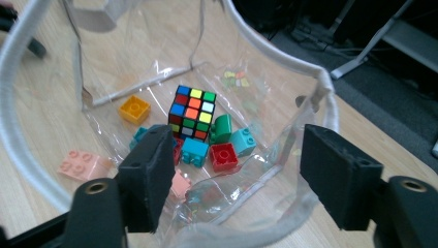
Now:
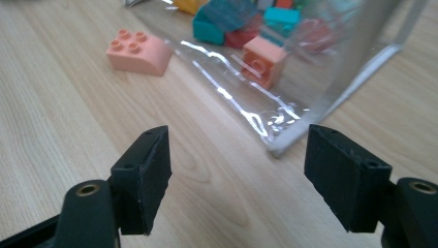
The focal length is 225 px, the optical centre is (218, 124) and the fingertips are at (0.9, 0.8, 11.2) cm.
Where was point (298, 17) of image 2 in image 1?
[206, 151]
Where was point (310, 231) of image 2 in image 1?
out of view
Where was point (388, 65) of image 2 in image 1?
[270, 182]
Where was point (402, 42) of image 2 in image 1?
[282, 164]
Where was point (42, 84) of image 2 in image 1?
out of view
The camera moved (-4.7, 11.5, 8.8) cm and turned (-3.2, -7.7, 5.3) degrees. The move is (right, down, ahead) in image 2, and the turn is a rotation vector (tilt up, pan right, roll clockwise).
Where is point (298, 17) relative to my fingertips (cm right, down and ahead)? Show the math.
Match in image 1: (206, 151)
Lens distortion: small
With the camera's turn undone = (206, 151) rotated by (3.2, 7.7, -5.3) degrees = (238, 138)
Shift in y = 138 − 17 = 121 px
Pixels from centre = 138 − 124 = 14 px
Depth = (focal length × move down − pixels from centre × move ahead) ÷ shift = (225 × 11.5 − 14 × 8.8) ÷ 121 = (2587.5 − 123.2) ÷ 121 = 2464.3 ÷ 121 = 20.4 cm
Right of the camera = (x − centre x) × depth ÷ focal length = (298 − 218) × 20.4 ÷ 225 = 7.3 cm
Down from the camera = (y − centre y) × depth ÷ focal length = (17 − 124) × 20.4 ÷ 225 = -9.7 cm
From the fingertips = (right, down, depth) − fingertips = (7.3, -9.7, 20.4) − (0.9, 0.8, 11.2) = (6.4, -10.5, 9.2) cm
Would closing now pinch that exact spot? no
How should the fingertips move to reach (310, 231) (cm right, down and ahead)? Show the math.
Match in image 1: out of view, so can't triangulate
Estimated depth ≈ 13.9 cm
Right of the camera = (x − centre x) × depth ÷ focal length = (310 − 218) × 13.9 ÷ 225 = 5.7 cm
Down from the camera = (y − centre y) × depth ÷ focal length = (231 − 124) × 13.9 ÷ 225 = 6.6 cm
From the fingertips = (right, down, depth) − fingertips = (5.7, 6.6, 13.9) − (0.9, 0.8, 11.2) = (4.8, 5.8, 2.7) cm
Would closing now pinch that exact spot? no
